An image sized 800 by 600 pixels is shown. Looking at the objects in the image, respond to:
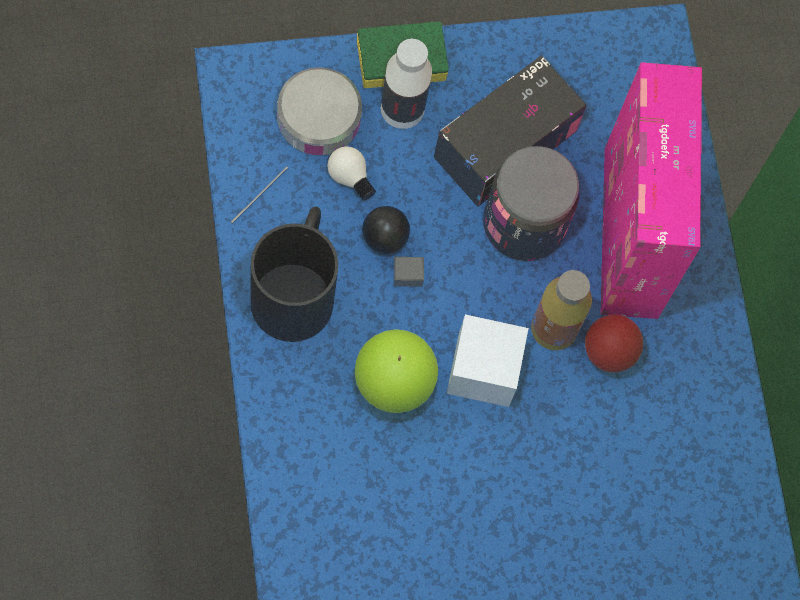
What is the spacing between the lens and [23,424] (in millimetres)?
2731

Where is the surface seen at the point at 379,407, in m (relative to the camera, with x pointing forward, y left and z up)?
(1.982, 0.020, -0.103)

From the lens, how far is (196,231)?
9.307ft

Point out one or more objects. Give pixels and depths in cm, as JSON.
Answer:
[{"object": "block", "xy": [408, 271], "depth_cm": 204.6}, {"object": "box", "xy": [508, 126], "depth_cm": 205.3}]

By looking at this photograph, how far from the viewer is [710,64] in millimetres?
2976

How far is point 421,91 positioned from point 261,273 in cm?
23.8

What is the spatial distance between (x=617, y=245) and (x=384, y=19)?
3.469 feet

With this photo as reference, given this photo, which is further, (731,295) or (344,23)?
(344,23)

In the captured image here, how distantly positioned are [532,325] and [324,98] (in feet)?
1.01

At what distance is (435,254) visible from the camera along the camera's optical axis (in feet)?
6.81

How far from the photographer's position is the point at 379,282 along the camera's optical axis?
2062 mm

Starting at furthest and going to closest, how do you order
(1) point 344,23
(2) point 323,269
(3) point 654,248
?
(1) point 344,23, (2) point 323,269, (3) point 654,248

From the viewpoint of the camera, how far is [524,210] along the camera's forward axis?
78.03 inches

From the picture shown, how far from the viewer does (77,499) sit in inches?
106.46

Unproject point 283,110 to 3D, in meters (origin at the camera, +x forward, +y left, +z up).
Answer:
(2.077, 0.117, 0.190)

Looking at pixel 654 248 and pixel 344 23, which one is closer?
pixel 654 248

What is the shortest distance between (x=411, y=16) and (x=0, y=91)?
0.59 m

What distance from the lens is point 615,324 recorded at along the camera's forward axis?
2008 millimetres
